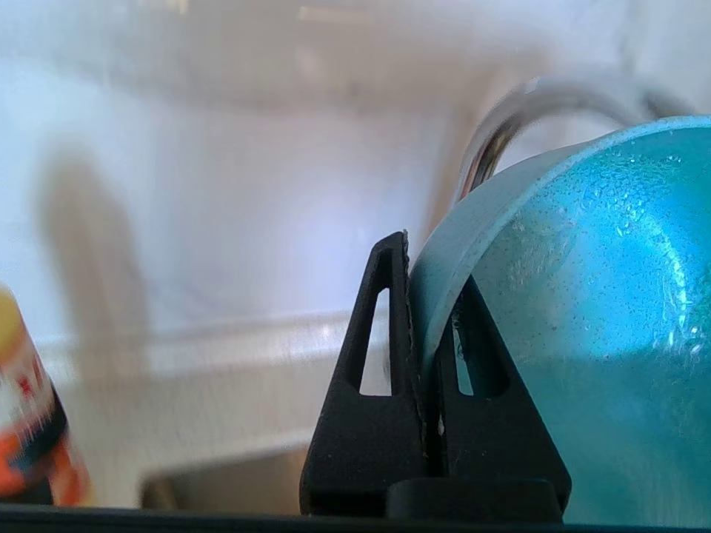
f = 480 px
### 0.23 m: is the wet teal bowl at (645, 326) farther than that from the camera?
No.

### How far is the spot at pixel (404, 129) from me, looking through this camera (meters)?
~0.416 m.

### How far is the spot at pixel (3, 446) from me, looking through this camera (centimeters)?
~26.8 cm.

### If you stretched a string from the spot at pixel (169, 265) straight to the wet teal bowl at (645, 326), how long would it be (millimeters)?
~360 mm.

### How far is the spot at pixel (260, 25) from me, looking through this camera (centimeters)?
~32.7 cm.

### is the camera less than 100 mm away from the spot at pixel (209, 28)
No.

